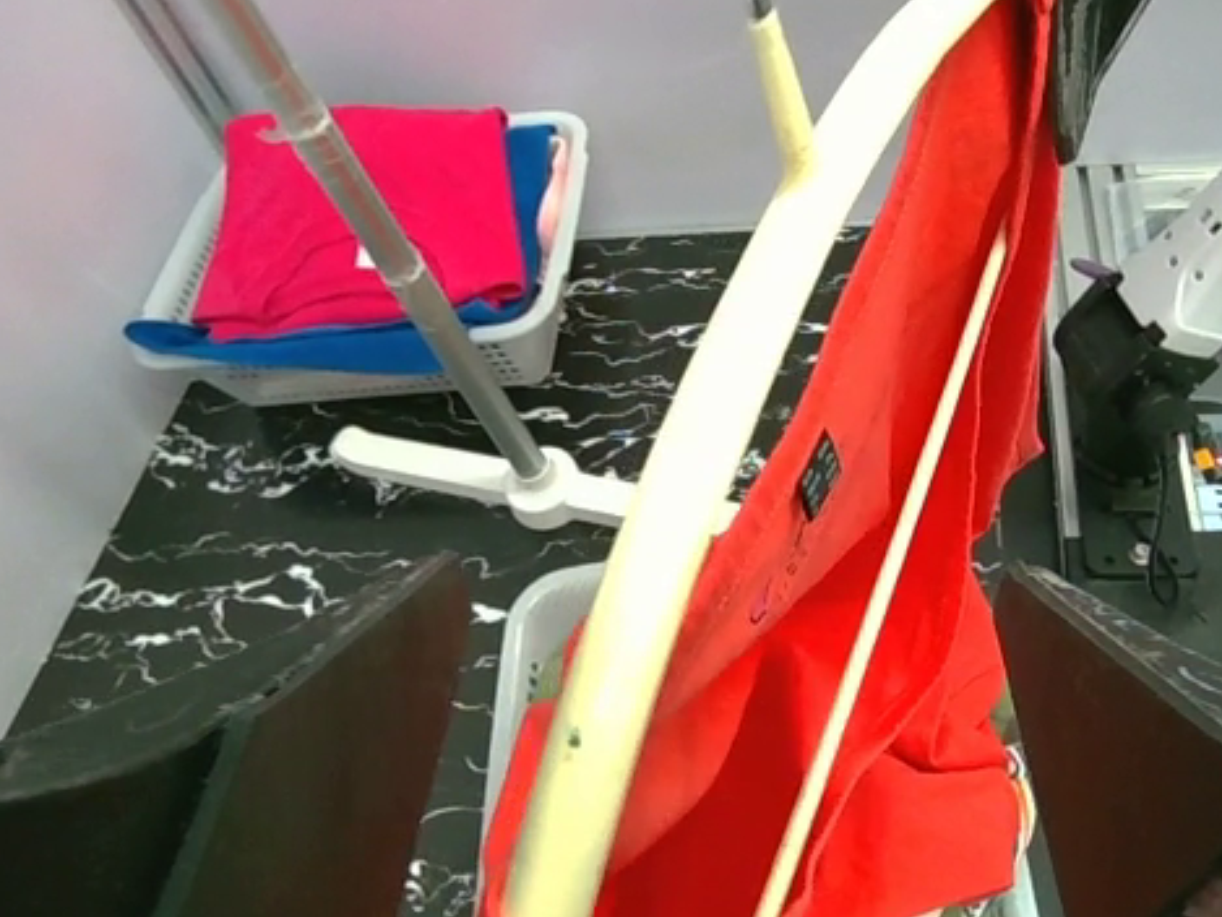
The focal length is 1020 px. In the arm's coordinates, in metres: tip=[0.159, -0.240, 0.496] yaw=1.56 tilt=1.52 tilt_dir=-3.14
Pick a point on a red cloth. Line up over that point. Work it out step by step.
Red cloth: at (915, 827)
Spot straight below the gripper: (730, 589)
Gap right in the image ≈ 0.026 m
Gap up in the image ≈ 0.053 m (measured in the arm's xy plane; from this camera angle, the point appears below the landing spot)
Image right, in the arm's axes = (cos(yaw), sin(yaw)) = (cos(1.56), sin(1.56)) = (0.011, 1.000)
Image up, in the arm's axes = (-sin(yaw), cos(yaw)) = (-1.000, 0.011)
Move = gap right · image right + gap up · image up = 0.026 · (0.011, 1.000) + 0.053 · (-1.000, 0.011) = (-0.053, 0.027) m
Goal = tip + move = (0.159, -0.240) + (-0.053, 0.027) = (0.106, -0.213) m
Length of the move = √((-0.053)² + 0.027²) = 0.059 m
Lined up before the move (within 0.02 m)? 0.059 ≥ 0.02, so no
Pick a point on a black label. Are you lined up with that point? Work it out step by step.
Black label: at (819, 475)
Spot straight below the gripper: (730, 589)
Gap right in the image ≈ 0.010 m
Gap up in the image ≈ 0.052 m
Image right, in the arm's axes = (cos(yaw), sin(yaw)) = (cos(1.56), sin(1.56)) = (0.011, 1.000)
Image up, in the arm's axes = (-sin(yaw), cos(yaw)) = (-1.000, 0.011)
Move = gap right · image right + gap up · image up = 0.010 · (0.011, 1.000) + 0.052 · (-1.000, 0.011) = (-0.052, 0.011) m
Goal = tip + move = (0.159, -0.240) + (-0.052, 0.011) = (0.107, -0.229) m
Length of the move = √((-0.052)² + 0.011²) = 0.053 m
Lined up (within 0.02 m)? 0.053 ≥ 0.02, so no
